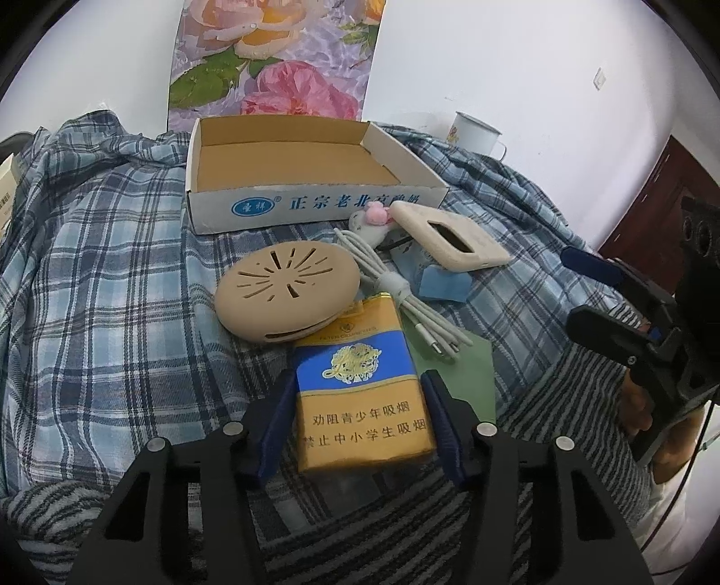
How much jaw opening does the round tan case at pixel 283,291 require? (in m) 0.076 meters
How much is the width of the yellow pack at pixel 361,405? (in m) 0.049 meters
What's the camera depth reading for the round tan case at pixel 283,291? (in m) 0.130 meters
